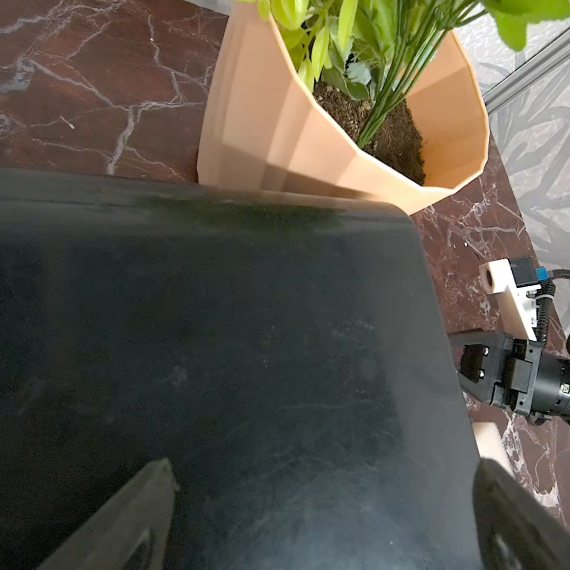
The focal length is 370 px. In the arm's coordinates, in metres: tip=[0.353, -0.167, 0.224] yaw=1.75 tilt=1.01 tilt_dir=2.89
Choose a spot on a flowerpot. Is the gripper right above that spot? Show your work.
Flowerpot: at (276, 144)
Spot straight below the gripper: (271, 473)
Gap right in the image ≈ 0.014 m
Gap up in the image ≈ 0.157 m
Image right, in the arm's axes = (cos(yaw), sin(yaw)) = (cos(1.75), sin(1.75)) = (-0.178, 0.984)
Image up, in the arm's axes = (-sin(yaw), cos(yaw)) = (-0.984, -0.178)
Move = gap right × image right + gap up × image up = 0.014 × (-0.178, 0.984) + 0.157 × (-0.984, -0.178) = (-0.157, -0.014) m
Target = tip + move = (0.353, -0.167) + (-0.157, -0.014) = (0.196, -0.181) m
Distance to move = √((-0.157)² + (-0.014)²) = 0.158 m
Lined up (within 0.02 m)? 0.158 ≥ 0.02, so no
